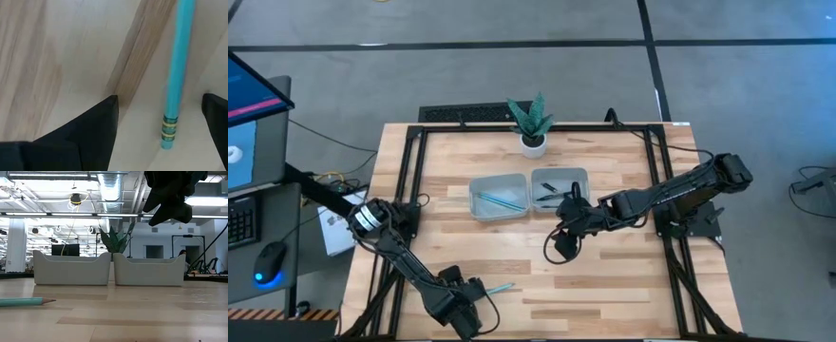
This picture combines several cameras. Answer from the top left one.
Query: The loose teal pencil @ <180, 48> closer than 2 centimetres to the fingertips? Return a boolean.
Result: false
